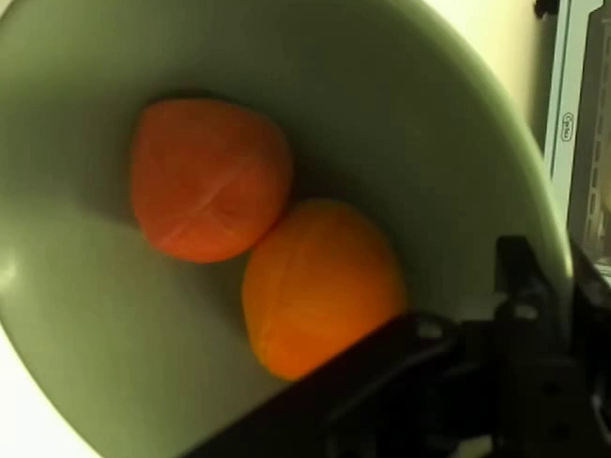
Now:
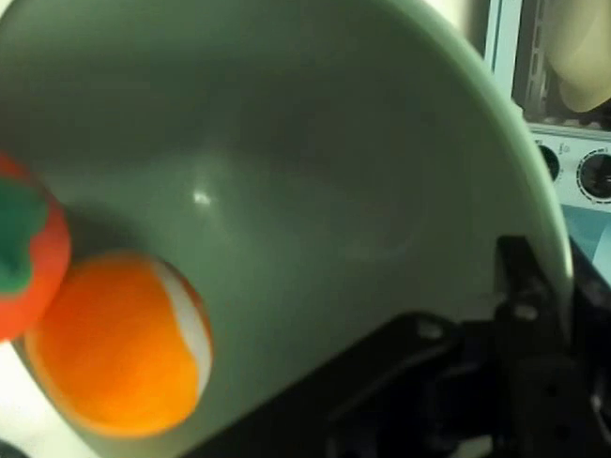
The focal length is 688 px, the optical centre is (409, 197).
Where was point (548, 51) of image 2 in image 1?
[604, 192]
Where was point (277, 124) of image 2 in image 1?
hidden
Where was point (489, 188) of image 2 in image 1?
hidden
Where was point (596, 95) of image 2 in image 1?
out of view
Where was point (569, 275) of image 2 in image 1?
on the gripper
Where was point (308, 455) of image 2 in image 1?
on the gripper
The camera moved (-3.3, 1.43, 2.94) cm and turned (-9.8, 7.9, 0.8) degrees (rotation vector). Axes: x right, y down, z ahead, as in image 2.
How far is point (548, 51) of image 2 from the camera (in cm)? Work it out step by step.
Same point in image 1: (604, 192)
Lens distortion: small
Without the rotation = (604, 192) rotated by (9.8, -7.9, -0.8) degrees = (506, 73)
Disparity in x = 506 − 548 = -42 px
Pixels from centre = 506 − 409 = 97 px
Depth = (focal length × move right − pixels from centre × move ahead) / disparity = (688 × (-3.3) − 97 × 2.94) / (-42) = (-2270.4 − 285.18) / (-42) = -2555.58 / (-42) = 60.8 cm
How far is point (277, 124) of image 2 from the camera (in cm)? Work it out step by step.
Same point in image 1: hidden, so can't triangulate
Estimated depth ≈ 20.6 cm
